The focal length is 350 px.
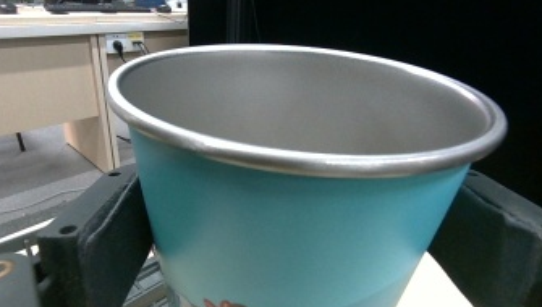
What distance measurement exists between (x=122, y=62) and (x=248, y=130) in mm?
1573

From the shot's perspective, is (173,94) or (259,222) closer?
(259,222)

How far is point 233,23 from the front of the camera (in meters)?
1.339

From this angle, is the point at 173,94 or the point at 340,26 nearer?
the point at 173,94

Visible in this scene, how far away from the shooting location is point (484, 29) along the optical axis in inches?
35.31

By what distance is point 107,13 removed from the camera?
1507 millimetres

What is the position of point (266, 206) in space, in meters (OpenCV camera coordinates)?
(-0.001, 0.008, 0.054)

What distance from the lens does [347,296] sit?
0.066 m

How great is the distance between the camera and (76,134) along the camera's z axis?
181.4 cm

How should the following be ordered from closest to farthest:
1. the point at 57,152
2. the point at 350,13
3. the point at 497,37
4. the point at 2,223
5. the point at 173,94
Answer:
the point at 173,94 → the point at 497,37 → the point at 350,13 → the point at 2,223 → the point at 57,152

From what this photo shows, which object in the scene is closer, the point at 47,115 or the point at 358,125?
the point at 358,125

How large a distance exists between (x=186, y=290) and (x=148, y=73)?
0.056 m

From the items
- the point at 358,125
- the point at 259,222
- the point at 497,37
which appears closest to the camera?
the point at 259,222

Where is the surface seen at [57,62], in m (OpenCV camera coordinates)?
(-0.836, -0.358, 1.340)

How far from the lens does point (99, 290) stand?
0.069 m

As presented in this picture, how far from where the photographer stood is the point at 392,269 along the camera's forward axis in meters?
0.067

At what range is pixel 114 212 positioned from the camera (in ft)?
0.241

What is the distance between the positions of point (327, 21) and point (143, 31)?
83.0 cm

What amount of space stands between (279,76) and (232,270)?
8.6cm

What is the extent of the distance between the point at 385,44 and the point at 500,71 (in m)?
0.312

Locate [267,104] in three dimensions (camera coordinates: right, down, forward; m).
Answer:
(-0.001, -0.019, 0.135)

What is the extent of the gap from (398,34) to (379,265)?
1.095 m

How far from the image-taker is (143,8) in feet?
5.387
